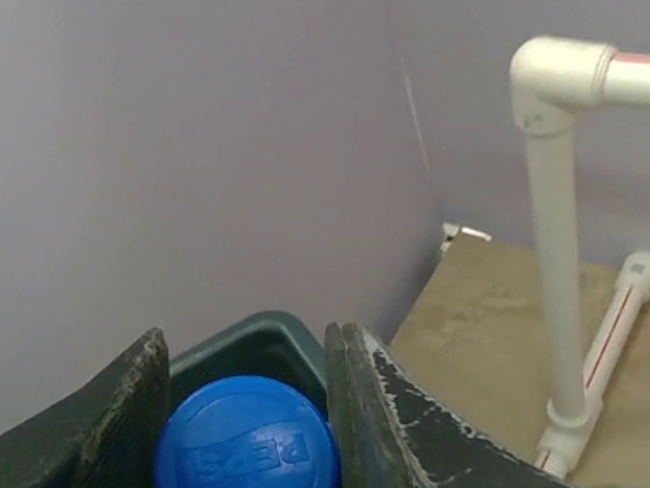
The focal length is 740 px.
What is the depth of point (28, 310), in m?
0.46
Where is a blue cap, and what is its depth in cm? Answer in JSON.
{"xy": [246, 475], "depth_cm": 10.9}
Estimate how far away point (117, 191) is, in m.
0.49
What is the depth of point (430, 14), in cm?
65.8
